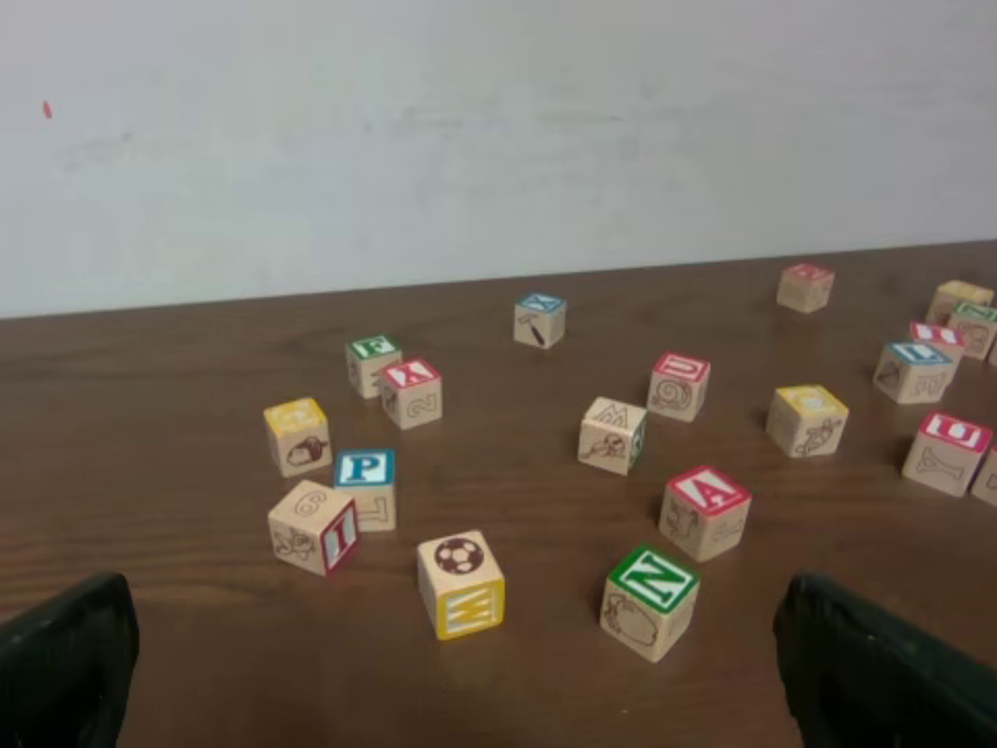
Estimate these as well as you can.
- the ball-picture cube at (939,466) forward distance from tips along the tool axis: 23.4 centimeters
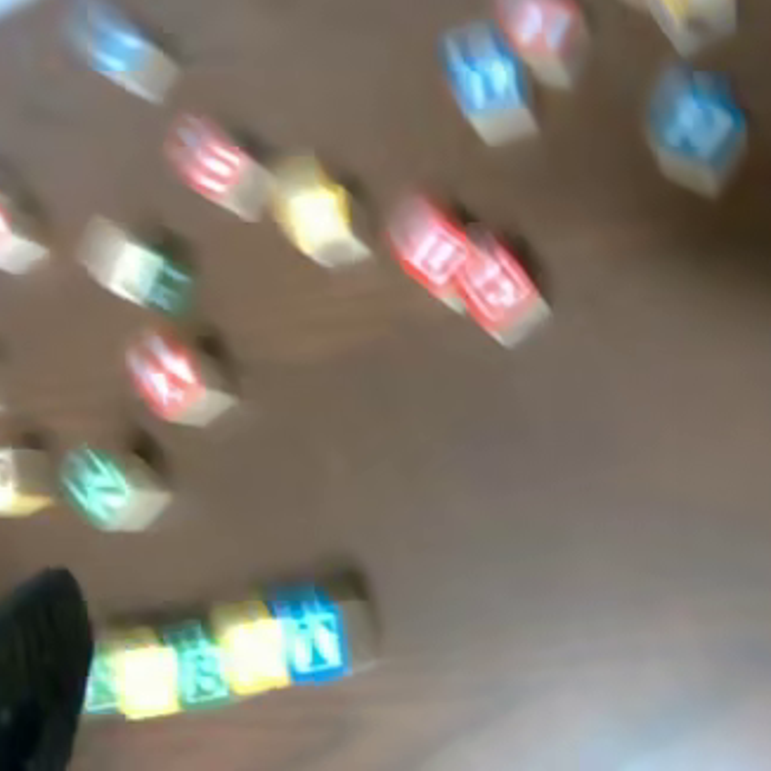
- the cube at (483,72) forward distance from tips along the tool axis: 33.9 centimeters
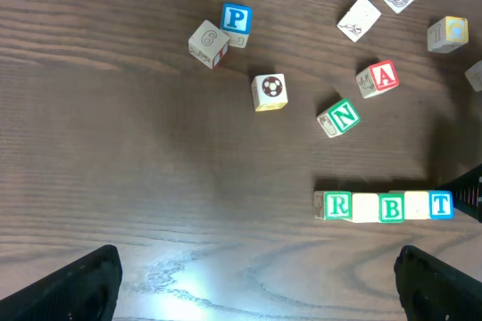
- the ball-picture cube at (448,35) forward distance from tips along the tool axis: 29.6 centimeters
